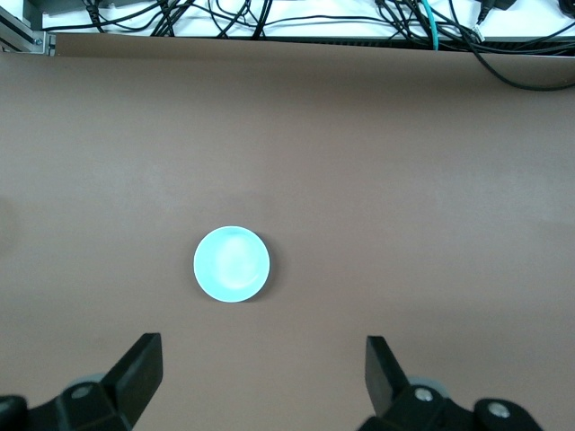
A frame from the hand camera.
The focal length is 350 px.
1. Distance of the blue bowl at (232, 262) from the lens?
Estimated at 58.5 centimetres.
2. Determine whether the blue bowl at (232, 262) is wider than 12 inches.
no
